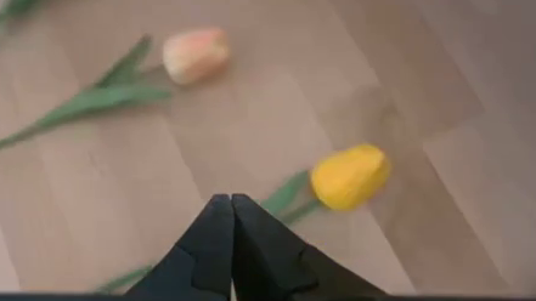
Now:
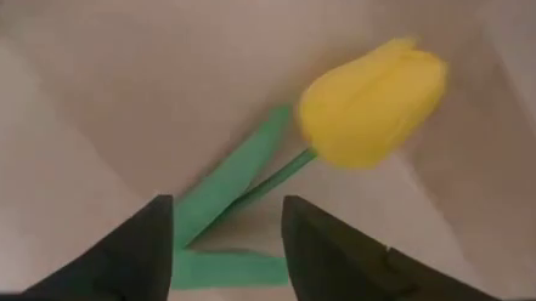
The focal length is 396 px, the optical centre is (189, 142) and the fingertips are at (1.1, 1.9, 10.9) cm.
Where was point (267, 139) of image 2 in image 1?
[289, 190]
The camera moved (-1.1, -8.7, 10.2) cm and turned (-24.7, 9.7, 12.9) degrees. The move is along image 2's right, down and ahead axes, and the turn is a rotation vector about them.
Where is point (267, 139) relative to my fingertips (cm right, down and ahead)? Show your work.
In image 1: (289, 190)
Lens distortion: small
With the camera's turn undone = (289, 190) rotated by (24.7, -9.7, -12.9) degrees = (211, 0)
Parallax in y = 0 - 139 = -139 px
Pixels from centre = 0 - 142 = -142 px
Depth = (focal length * move down - pixels from centre * move ahead) / parallax = (396 * (-8.7) - (-142) * 10.2) / (-139) = (-3445.2 - (-1448.4)) / (-139) = -1996.8 / (-139) = 14.4 cm
Right of the camera = (x - centre x) * depth / focal length = (267 - 189) * 14.4 / 396 = 2.8 cm
Down from the camera = (y - centre y) * depth / focal length = (139 - 142) * 14.4 / 396 = -0.1 cm
From the fingertips = (right, down, depth) - fingertips = (2.8, -0.1, 14.4) - (1.1, 1.9, 10.9) = (1.7, -2.0, 3.5) cm
Between the fingers? no
